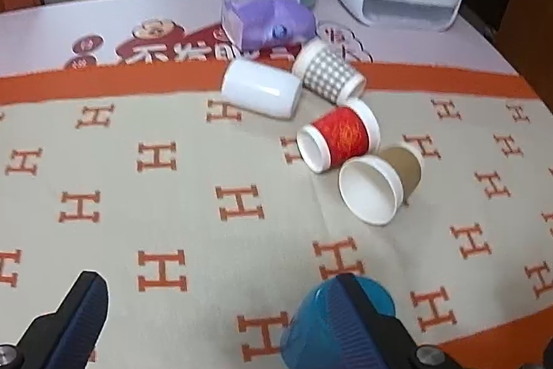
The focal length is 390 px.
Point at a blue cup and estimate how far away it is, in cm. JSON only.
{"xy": [309, 347], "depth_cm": 27.4}
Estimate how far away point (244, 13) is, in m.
0.626
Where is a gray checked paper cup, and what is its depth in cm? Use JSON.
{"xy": [323, 72], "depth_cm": 53.3}
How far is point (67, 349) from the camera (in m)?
0.088
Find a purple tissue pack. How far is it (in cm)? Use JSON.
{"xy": [266, 21], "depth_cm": 63.4}
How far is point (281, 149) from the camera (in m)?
0.505
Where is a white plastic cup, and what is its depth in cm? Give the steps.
Location: (252, 87)
Edges: (224, 77), (298, 100)
Span in pixels = sqrt((298 - 224)^2 + (100 - 77)^2) = 77 px
True span: about 10.4 cm
Depth = focal length * true span / span in pixels = 390 * 10.4 / 77 = 52.7 cm
